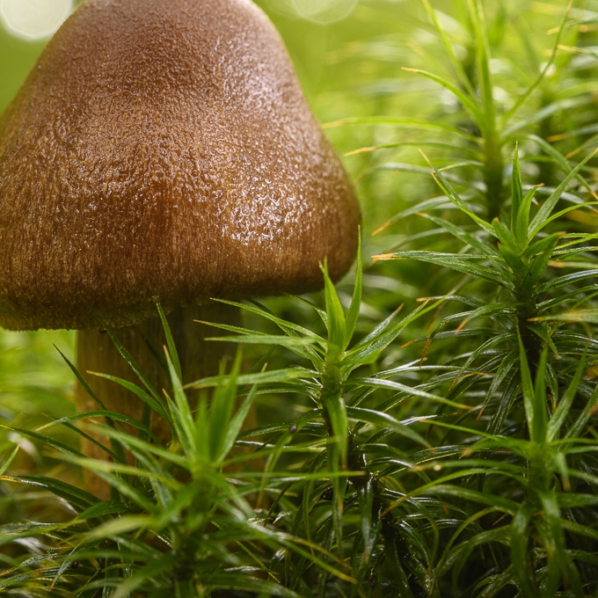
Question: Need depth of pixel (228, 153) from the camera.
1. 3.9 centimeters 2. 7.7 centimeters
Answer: 2

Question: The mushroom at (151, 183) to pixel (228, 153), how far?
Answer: 0.7 centimeters.

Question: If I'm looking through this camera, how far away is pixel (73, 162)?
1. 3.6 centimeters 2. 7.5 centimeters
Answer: 2

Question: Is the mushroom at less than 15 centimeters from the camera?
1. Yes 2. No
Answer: 1

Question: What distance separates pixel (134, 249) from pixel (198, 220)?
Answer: 0.6 centimeters.

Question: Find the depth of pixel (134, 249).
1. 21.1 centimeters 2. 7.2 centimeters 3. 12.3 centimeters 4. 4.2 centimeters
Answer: 2

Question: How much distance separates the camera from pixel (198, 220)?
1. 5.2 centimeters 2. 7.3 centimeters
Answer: 2

